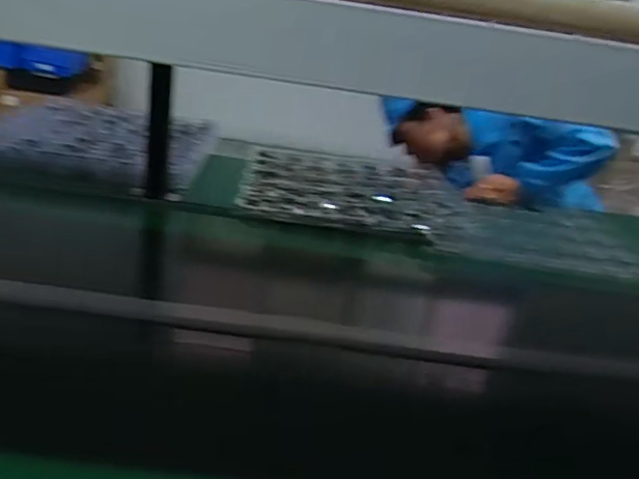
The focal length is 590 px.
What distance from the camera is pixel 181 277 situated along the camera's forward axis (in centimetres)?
149.9

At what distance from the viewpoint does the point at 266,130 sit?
1647mm

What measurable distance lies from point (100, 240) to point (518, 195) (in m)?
1.04

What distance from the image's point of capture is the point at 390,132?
1.72 metres

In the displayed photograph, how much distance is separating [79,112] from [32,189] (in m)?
0.42

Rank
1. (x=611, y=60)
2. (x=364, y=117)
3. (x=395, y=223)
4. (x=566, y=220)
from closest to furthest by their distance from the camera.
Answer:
(x=611, y=60) → (x=395, y=223) → (x=566, y=220) → (x=364, y=117)

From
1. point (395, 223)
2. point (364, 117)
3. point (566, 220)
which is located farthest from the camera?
point (364, 117)

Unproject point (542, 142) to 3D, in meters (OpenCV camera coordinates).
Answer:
(0.547, -0.239, 1.481)

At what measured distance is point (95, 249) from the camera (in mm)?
1286

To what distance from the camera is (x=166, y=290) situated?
56.90 inches

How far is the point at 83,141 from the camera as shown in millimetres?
1414

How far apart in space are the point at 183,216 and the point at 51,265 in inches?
12.40

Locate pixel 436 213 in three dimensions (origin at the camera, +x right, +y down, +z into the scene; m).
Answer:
(0.260, -0.059, 1.334)

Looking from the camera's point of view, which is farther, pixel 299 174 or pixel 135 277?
pixel 299 174

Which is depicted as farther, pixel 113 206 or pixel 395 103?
pixel 395 103

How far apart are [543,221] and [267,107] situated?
30.85 inches

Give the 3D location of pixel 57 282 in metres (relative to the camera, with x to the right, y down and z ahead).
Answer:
(-0.589, 0.097, 1.296)

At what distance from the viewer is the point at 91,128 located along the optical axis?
1.51 m

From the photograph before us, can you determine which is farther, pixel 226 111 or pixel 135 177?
pixel 226 111

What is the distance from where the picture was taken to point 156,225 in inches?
50.40

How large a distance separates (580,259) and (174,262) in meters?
0.90

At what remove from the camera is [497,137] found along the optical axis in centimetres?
160.6

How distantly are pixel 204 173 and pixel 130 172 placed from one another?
19.1 centimetres
